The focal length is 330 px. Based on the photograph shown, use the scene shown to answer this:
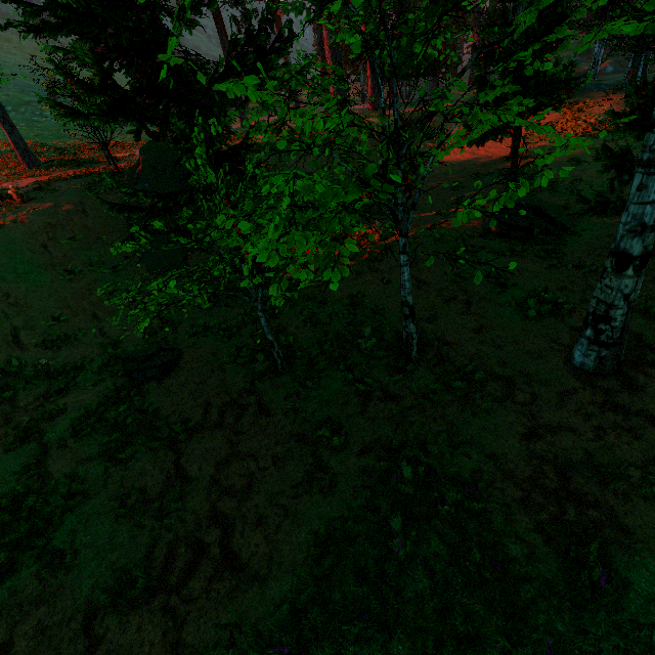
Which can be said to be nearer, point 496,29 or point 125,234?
point 496,29

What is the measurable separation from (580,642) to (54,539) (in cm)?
817

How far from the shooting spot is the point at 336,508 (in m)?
5.66

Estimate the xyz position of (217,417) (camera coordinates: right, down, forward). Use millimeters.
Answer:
(-2652, 2159, 7895)

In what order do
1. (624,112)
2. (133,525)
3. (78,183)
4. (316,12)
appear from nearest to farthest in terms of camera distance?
(316,12) → (133,525) → (624,112) → (78,183)

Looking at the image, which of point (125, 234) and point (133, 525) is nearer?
point (133, 525)

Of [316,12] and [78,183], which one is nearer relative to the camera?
[316,12]

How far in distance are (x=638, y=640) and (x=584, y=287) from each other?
8144 millimetres

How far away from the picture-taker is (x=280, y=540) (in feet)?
18.0

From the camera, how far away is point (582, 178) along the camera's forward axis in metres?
15.3

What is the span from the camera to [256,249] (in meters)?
2.84

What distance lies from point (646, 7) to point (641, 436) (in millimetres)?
5848

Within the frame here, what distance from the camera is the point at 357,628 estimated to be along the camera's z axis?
423cm

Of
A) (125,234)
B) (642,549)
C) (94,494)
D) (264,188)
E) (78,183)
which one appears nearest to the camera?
(264,188)

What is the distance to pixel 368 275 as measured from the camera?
38.7 feet

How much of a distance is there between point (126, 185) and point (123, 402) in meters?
12.0

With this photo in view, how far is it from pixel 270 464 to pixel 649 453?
650cm

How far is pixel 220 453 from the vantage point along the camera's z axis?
7070 mm

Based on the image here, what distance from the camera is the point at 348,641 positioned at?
427 centimetres

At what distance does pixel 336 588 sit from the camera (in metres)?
4.77

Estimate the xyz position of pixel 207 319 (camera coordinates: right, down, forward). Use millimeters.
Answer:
(-4375, -279, 11914)

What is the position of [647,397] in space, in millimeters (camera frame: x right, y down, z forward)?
(5840, 1280, 5980)

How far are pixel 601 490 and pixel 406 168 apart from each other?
5732 mm
